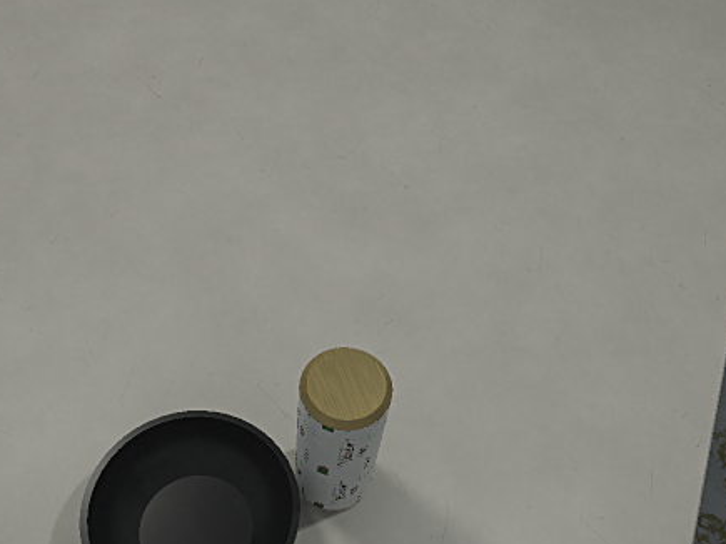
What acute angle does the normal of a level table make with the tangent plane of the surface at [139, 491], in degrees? about 55°
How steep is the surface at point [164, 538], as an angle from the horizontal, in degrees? about 0°
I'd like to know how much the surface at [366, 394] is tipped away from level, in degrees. about 0°
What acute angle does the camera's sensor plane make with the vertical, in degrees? about 53°
